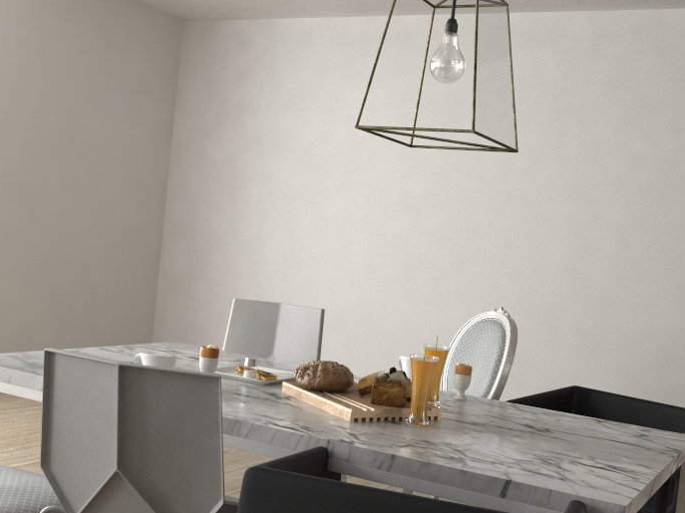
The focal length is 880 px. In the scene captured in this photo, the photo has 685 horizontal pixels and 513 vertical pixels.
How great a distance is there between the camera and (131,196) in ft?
19.1

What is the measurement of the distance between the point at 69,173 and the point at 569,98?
2935mm

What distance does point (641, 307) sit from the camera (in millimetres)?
4494

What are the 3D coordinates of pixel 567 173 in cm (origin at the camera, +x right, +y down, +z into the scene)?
(122, -45, 472)

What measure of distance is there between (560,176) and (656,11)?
97 centimetres

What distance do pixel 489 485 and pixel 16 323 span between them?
4089mm

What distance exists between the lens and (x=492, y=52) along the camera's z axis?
209 centimetres

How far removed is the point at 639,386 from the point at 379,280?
1.63 meters

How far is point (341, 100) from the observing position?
17.9 feet

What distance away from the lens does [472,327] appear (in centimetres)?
306

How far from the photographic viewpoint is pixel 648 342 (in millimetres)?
4470

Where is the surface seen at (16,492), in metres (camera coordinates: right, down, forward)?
(-0.69, 0.51, 1.92)

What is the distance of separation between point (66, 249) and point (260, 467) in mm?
4180

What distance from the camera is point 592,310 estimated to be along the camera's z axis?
4620mm

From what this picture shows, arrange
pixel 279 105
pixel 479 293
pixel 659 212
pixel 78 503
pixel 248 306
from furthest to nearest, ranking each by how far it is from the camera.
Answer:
pixel 279 105
pixel 479 293
pixel 659 212
pixel 248 306
pixel 78 503

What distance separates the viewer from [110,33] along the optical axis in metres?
5.55

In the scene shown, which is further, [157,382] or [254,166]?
[254,166]

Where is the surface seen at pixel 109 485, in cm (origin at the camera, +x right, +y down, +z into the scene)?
(-43, 42, 164)

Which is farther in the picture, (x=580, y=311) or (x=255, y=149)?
(x=255, y=149)

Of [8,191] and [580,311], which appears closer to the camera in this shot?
[580,311]

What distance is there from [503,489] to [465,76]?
3.74m

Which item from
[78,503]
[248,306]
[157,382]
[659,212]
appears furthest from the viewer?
[659,212]

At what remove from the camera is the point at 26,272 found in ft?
17.0
